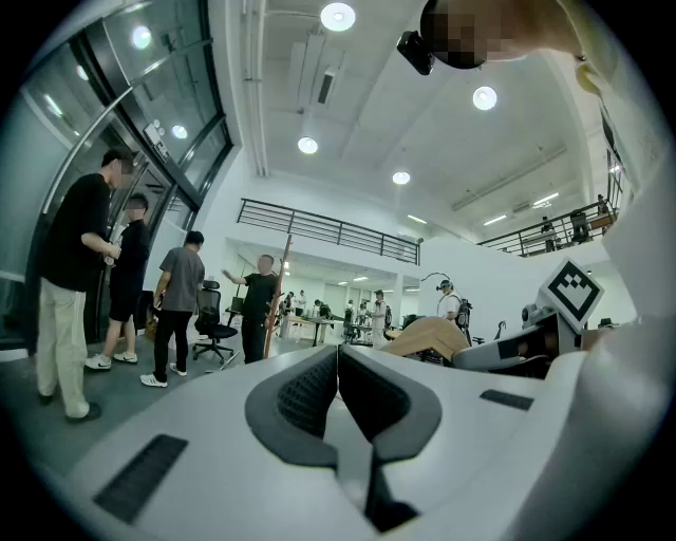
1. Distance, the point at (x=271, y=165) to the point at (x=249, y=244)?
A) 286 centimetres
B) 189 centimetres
A)
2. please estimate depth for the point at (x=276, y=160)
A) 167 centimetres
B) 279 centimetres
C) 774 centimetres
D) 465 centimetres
D)
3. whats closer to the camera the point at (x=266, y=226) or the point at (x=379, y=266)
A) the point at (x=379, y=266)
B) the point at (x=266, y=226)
B)
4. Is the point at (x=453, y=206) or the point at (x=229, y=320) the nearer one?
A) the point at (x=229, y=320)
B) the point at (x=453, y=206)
A)
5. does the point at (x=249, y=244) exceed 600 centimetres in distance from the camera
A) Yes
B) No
B)
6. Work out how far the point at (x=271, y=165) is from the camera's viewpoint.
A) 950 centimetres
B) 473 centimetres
B)
